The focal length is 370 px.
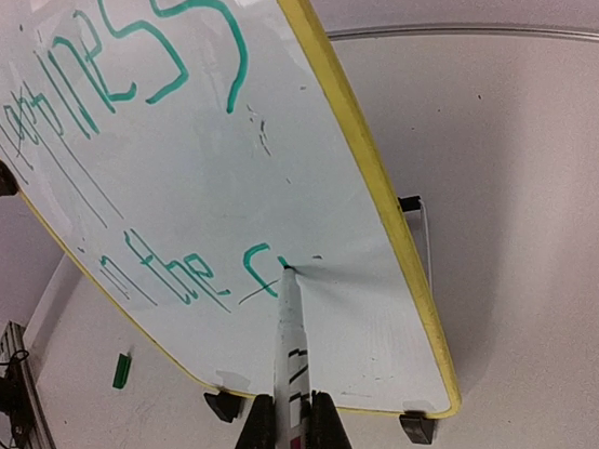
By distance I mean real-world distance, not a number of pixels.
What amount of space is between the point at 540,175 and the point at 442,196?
8.1 centimetres

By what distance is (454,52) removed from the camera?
0.352 m

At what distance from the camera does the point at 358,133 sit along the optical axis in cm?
9.3

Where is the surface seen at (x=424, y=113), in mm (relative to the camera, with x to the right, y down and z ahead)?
(120, -107, 335)

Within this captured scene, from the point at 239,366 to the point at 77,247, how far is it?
0.127m

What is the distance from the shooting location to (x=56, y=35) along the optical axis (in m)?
0.101

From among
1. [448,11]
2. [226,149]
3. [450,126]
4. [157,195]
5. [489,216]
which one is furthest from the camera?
[448,11]

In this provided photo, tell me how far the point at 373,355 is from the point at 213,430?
0.202 metres

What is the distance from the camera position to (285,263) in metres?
0.138

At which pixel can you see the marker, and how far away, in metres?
(290, 332), 0.111 metres

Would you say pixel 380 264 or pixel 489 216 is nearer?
pixel 380 264

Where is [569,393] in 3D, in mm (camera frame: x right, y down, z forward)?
(159, 100, 165)

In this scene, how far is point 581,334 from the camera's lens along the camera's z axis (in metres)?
0.178

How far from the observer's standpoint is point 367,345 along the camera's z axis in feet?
0.513

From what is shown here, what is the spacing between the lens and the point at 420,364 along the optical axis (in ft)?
0.501

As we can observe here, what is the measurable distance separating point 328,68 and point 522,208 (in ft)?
0.728

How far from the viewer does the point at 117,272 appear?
20.1 centimetres

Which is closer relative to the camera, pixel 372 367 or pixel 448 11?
pixel 372 367
